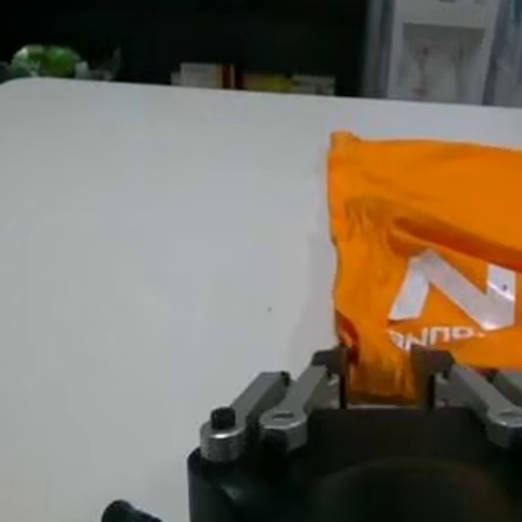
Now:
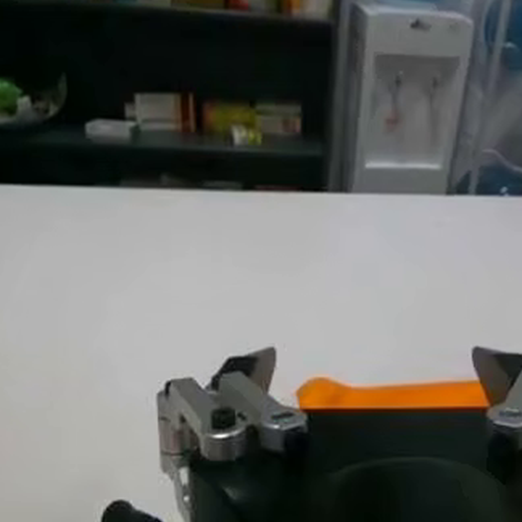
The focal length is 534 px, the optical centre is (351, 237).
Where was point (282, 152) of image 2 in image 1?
hidden
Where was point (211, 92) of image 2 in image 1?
[251, 64]
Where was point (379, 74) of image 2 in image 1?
[407, 44]
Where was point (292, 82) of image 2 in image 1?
[327, 57]
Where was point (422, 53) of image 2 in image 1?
[449, 24]
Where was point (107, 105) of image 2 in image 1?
[155, 76]
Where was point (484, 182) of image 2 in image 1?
hidden
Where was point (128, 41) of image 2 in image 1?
[176, 15]
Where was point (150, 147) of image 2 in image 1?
hidden
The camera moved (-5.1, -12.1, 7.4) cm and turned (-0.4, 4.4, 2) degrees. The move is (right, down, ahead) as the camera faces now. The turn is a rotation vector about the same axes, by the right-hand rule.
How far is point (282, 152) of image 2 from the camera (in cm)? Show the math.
In image 1: hidden, so can't triangulate
Estimated depth ~ 156.9 cm
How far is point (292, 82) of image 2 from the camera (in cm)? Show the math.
In image 1: (327, 57)
Lens distortion: small
With the camera's turn undone = (327, 57) rotated by (0.4, -4.4, -2) degrees = (279, 53)
Parallax in y = 53 - 82 = -29 px
Pixels from centre = 53 - 237 = -184 px
Depth = (focal length * move down - pixels from centre * move ahead) / parallax = (534 * (-12.1) - (-184) * 7.4) / (-29) = (-6461.4 - (-1361.6)) / (-29) = -5099.8 / (-29) = 175.9 cm
